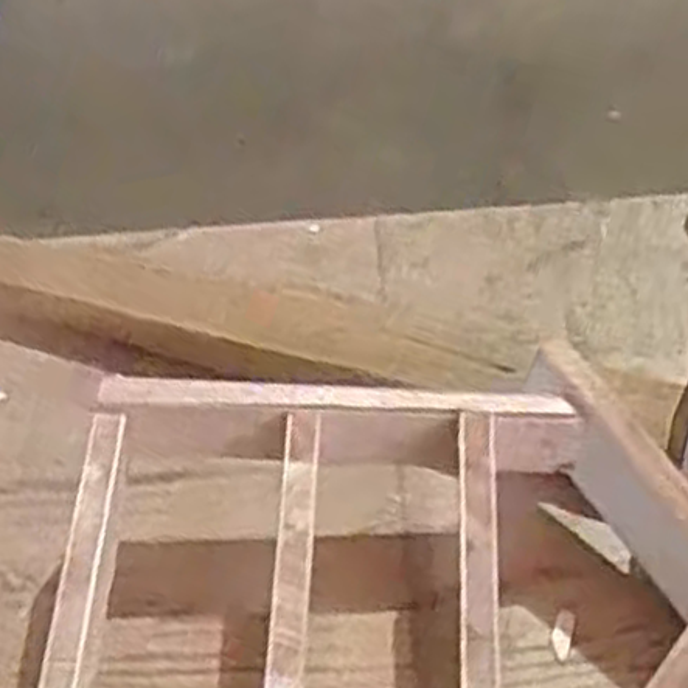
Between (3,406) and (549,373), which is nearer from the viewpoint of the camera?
(549,373)

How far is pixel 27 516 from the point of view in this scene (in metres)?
0.72

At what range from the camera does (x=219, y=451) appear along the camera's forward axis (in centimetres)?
67.4

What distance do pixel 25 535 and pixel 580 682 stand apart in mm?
339

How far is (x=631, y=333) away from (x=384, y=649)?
33.0cm

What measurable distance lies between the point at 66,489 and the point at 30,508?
2.5cm

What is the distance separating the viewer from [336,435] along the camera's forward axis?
2.190ft

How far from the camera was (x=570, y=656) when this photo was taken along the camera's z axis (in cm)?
62.4

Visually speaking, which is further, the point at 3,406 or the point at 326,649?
the point at 3,406

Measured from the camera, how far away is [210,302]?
76.4 cm

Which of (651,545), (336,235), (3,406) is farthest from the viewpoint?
(336,235)

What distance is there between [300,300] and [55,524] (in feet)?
0.79

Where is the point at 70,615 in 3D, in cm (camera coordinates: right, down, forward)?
(-12.8, 12.7, 54.0)

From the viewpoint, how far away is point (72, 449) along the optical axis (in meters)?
0.75

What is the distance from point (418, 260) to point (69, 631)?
1.388 ft

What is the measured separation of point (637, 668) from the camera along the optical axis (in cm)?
61.7

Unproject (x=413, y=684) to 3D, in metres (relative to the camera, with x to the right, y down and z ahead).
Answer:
(0.038, 0.187, 0.635)

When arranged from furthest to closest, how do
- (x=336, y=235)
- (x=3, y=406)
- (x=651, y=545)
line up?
1. (x=336, y=235)
2. (x=3, y=406)
3. (x=651, y=545)

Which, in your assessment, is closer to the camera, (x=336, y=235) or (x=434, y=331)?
(x=434, y=331)

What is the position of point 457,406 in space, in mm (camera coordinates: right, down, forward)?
(61, 34, 631)

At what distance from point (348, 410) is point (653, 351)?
28.7 cm

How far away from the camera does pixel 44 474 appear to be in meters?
0.74

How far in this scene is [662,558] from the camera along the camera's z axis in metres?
0.62
